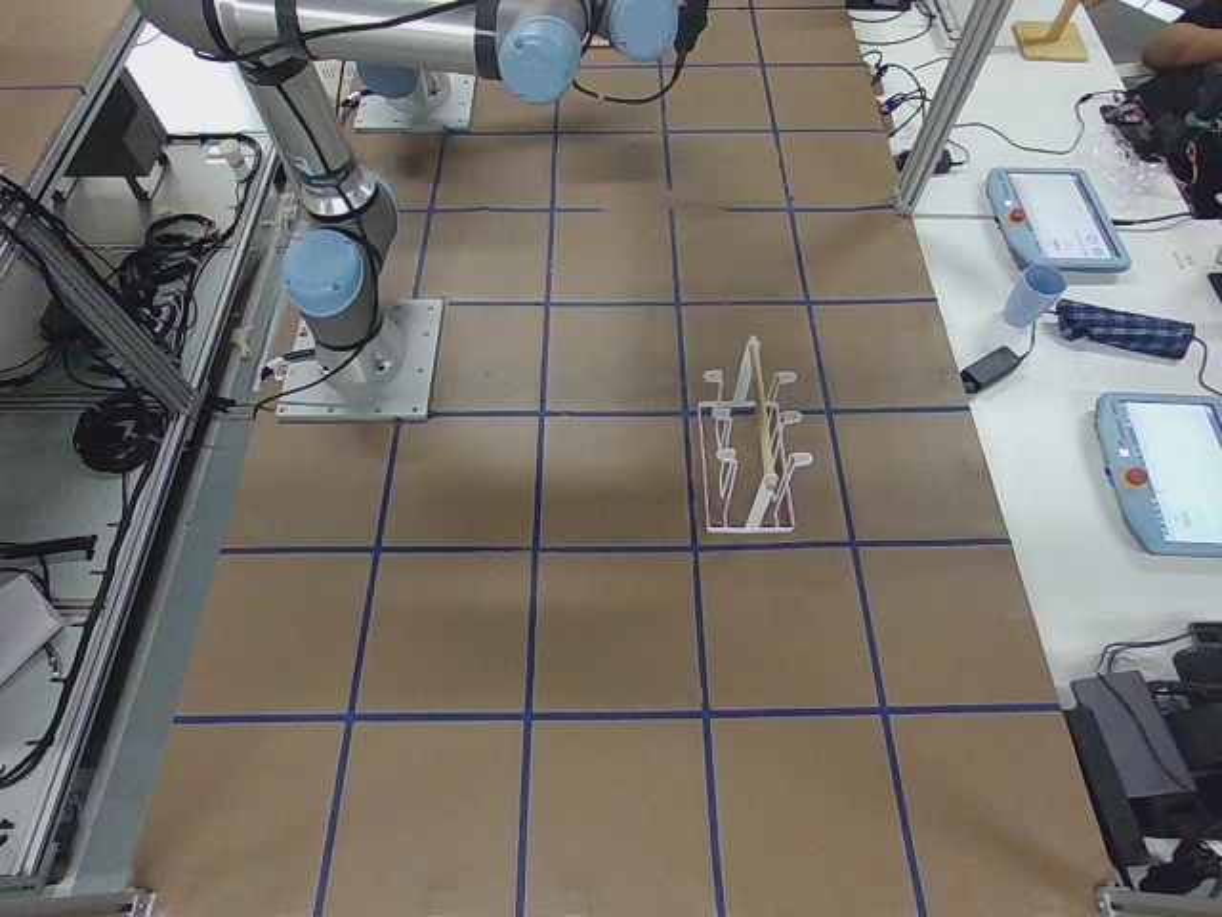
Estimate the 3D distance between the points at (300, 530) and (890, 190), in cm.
127.6
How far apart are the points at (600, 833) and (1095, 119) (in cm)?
188.3
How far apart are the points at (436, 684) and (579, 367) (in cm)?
56.2
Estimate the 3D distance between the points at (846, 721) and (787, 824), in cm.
15.2
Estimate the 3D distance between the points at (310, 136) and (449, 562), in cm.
62.6
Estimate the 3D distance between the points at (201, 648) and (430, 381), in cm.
52.3
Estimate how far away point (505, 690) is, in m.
0.960
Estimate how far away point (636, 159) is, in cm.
149.6
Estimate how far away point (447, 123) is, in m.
1.531
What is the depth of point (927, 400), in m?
1.184
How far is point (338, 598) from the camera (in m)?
1.027
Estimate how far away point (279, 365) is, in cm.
121.8
